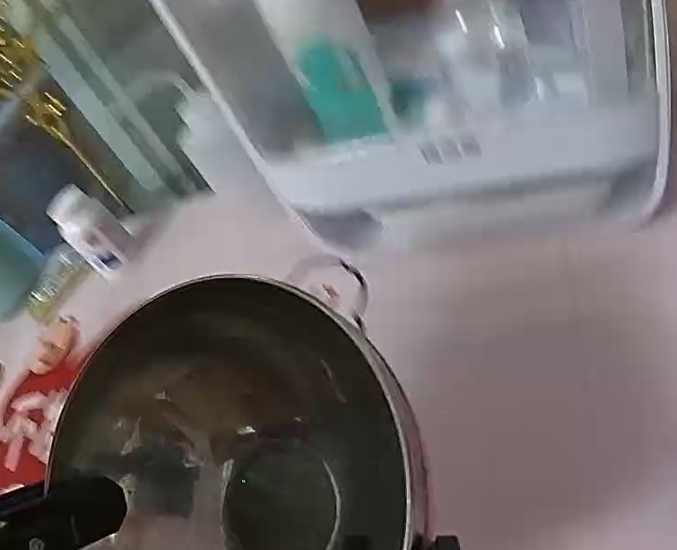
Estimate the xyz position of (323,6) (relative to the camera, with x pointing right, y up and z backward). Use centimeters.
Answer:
(-1.2, 15.4, -28.6)

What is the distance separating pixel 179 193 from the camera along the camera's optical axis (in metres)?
0.627

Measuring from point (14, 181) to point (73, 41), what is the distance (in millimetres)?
246

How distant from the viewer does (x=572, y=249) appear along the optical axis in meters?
0.344

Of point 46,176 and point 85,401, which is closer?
point 85,401

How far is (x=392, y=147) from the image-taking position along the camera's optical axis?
300 millimetres

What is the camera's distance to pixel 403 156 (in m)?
0.301

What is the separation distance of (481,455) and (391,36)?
246mm

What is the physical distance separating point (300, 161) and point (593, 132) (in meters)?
0.166

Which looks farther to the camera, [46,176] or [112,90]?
[46,176]

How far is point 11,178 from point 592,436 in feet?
2.370

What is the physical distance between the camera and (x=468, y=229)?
1.187 ft

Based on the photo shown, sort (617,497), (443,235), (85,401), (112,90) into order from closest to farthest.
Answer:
1. (85,401)
2. (617,497)
3. (443,235)
4. (112,90)

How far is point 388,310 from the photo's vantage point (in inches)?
14.59

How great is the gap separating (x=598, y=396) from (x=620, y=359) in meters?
0.027

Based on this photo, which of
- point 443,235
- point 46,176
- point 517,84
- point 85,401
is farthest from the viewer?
point 46,176

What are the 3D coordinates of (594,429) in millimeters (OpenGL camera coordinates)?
(137, -78, -262)

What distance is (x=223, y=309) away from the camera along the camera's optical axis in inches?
6.40

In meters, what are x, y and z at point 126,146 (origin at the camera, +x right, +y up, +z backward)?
(-0.254, 0.165, -0.621)

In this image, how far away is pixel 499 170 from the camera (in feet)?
0.968

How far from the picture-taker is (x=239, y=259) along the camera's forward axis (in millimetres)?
477

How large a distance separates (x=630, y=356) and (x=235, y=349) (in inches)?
9.02

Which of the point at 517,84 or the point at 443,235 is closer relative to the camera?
the point at 517,84
